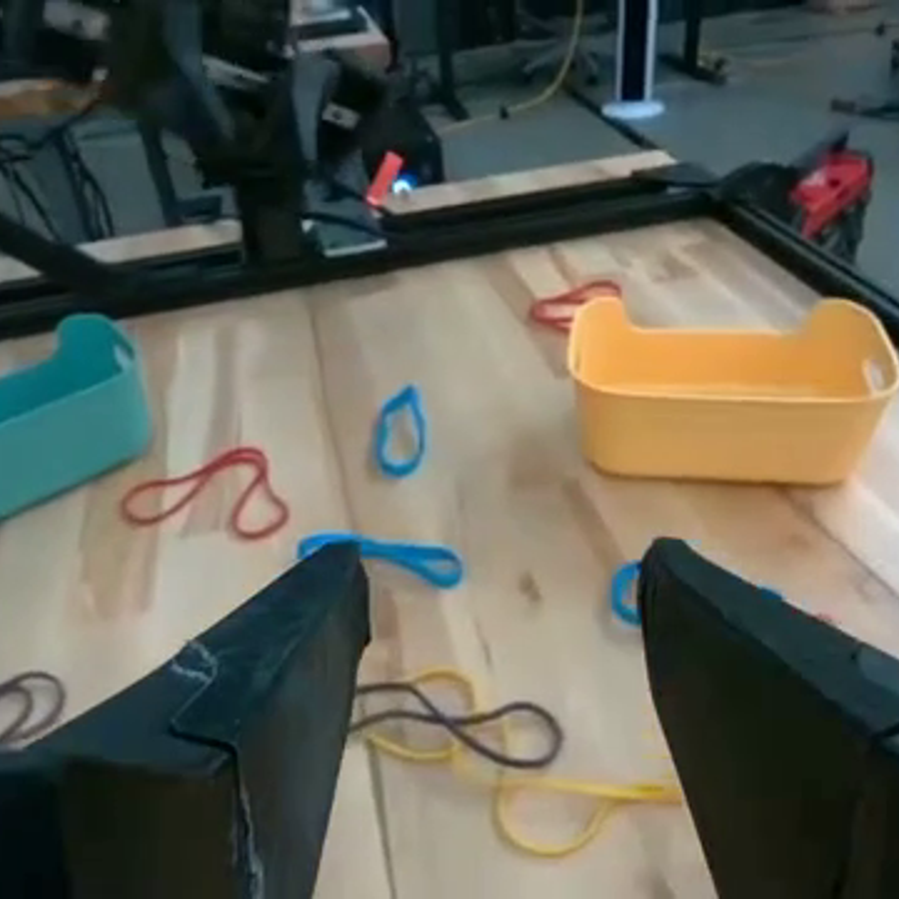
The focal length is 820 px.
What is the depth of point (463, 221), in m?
0.702
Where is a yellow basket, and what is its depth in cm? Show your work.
Location: (705, 403)
Opposite edges: (577, 389), (894, 392)
Apparent size = sqrt((894 - 577)^2 + (392 - 389)^2) = 317 px
Actual size: about 14.1 cm
Depth = focal length * actual size / apparent size = 820 * 14.1 / 317 = 36.5 cm
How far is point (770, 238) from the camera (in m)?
0.625
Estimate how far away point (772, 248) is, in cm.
62.1
